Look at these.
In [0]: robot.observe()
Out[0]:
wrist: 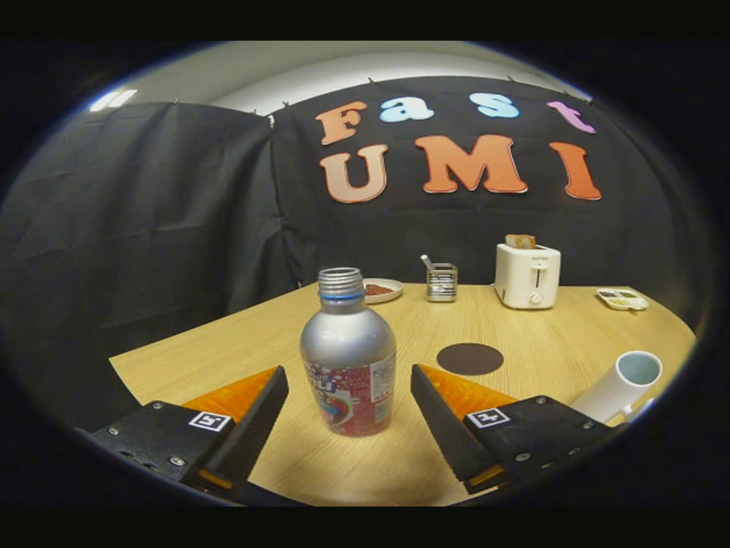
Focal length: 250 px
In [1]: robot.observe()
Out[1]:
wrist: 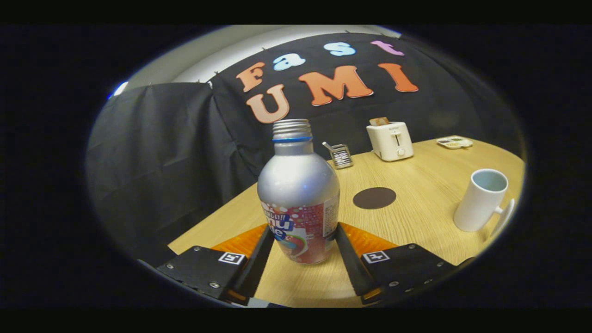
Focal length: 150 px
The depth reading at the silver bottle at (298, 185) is ninety-nine millimetres.
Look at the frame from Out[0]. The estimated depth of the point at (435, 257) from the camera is eight hundred ninety-five millimetres.
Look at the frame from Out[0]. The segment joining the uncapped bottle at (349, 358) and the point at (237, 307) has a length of one thousand eighty-three millimetres.
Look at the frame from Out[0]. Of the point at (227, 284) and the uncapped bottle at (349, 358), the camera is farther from the point at (227, 284).
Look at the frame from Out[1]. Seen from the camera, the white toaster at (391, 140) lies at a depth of four hundred thirty-six millimetres.
